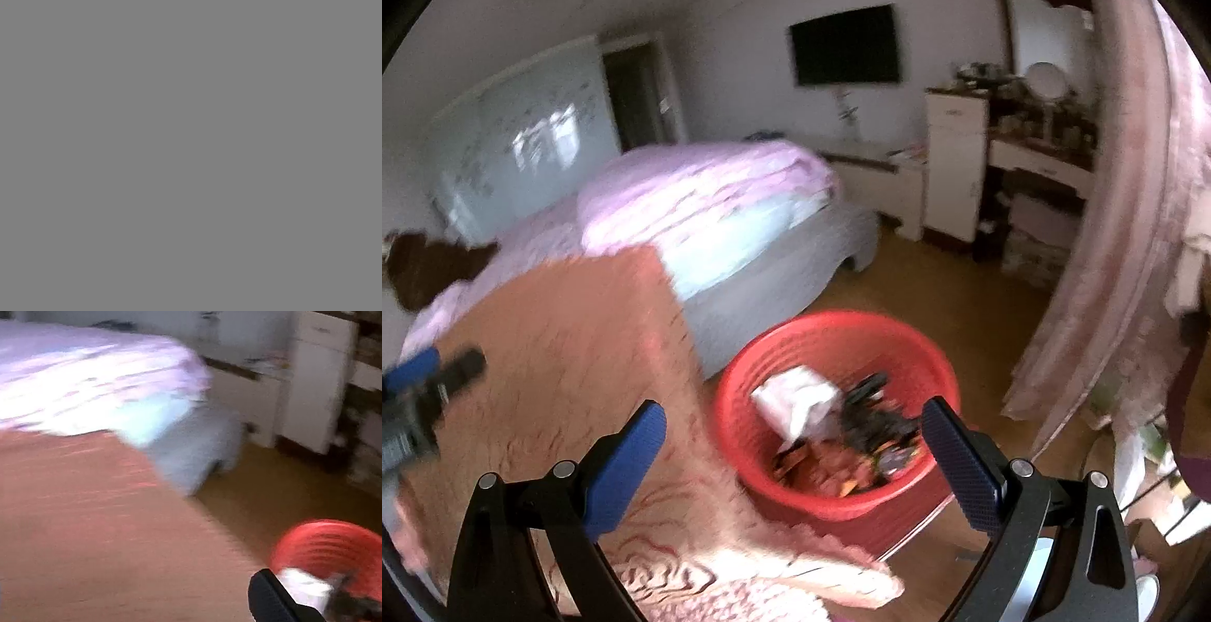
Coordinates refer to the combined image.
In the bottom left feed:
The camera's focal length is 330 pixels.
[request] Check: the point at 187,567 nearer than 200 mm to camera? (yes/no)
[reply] no
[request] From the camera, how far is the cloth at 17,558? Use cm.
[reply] 22 cm
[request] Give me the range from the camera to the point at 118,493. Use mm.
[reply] 315 mm
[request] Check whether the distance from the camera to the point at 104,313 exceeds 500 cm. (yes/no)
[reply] no
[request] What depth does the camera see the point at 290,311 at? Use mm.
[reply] 1736 mm
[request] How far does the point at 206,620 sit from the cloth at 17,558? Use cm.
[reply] 15 cm
